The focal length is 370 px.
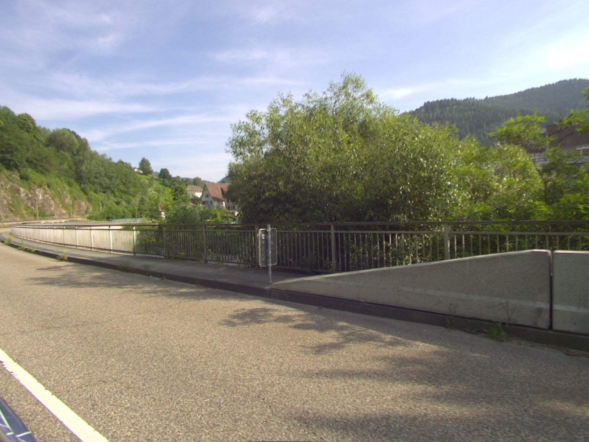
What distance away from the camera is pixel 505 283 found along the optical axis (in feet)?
15.6

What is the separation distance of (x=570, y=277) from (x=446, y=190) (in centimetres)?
341

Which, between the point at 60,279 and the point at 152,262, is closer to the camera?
the point at 60,279

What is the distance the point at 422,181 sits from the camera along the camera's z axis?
7.26 meters

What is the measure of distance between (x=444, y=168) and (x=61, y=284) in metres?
9.48

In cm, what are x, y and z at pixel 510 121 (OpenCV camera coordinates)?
(315, -141, 544)

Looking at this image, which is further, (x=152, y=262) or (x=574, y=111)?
(x=152, y=262)

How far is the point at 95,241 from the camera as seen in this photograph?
17054mm

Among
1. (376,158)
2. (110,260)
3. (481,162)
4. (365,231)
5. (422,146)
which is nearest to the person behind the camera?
(481,162)

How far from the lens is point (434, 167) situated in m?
7.45

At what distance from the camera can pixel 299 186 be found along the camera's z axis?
911 centimetres

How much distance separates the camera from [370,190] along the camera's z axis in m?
8.07

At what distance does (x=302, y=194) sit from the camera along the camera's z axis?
31.7 ft

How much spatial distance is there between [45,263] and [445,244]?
15.3 meters

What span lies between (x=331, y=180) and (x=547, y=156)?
414 cm

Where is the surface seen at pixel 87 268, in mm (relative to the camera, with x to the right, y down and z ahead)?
(-7410, 1649, 12980)

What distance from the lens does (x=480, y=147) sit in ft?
19.3

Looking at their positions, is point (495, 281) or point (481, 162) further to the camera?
point (481, 162)

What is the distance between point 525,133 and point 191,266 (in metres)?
8.86

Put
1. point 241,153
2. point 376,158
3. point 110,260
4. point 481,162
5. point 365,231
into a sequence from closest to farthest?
1. point 481,162
2. point 365,231
3. point 376,158
4. point 241,153
5. point 110,260

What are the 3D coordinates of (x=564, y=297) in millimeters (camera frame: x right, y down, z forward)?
(3154, 863, 4380)

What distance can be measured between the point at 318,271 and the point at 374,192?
83.4 inches

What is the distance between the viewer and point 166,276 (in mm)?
9686
